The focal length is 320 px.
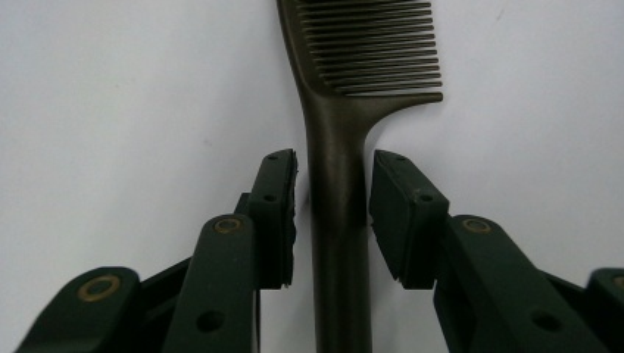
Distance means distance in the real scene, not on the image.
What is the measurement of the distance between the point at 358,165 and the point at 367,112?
16mm

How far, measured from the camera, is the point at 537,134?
106 millimetres

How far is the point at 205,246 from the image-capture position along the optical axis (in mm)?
63

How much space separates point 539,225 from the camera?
0.107 meters

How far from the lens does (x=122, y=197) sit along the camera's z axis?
129 mm

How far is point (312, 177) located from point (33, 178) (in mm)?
125

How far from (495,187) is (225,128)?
0.324ft

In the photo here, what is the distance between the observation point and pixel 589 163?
0.104m

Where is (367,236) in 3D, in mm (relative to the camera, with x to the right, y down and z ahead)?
(17, 18, 99)

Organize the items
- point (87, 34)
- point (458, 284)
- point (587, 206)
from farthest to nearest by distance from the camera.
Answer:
point (87, 34) → point (587, 206) → point (458, 284)

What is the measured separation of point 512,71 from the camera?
10.6cm

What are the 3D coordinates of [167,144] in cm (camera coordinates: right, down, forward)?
(-5.7, -1.3, 12.5)

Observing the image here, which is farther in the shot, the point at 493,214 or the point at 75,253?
the point at 75,253

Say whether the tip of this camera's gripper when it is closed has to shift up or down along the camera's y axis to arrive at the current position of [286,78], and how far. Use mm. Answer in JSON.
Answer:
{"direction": "up", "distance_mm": 38}

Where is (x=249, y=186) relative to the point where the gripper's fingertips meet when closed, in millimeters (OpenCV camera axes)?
(-34, 2, 10)

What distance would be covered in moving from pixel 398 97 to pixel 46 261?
0.158 meters

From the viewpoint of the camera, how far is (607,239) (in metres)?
0.105

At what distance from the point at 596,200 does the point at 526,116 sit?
36 mm

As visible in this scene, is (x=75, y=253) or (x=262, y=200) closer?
(x=262, y=200)

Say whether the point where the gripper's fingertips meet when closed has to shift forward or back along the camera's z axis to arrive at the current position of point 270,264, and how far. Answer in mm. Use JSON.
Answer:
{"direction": "back", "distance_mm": 35}

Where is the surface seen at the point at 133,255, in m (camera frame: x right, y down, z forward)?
(-0.073, 0.032, 0.130)

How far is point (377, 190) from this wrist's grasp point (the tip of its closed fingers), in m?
0.021

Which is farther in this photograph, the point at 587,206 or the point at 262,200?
the point at 587,206

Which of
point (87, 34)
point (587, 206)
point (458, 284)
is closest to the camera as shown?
point (458, 284)

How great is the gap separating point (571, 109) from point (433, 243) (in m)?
0.075

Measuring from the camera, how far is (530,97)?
0.346 ft

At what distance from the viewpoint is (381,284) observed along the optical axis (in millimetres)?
116
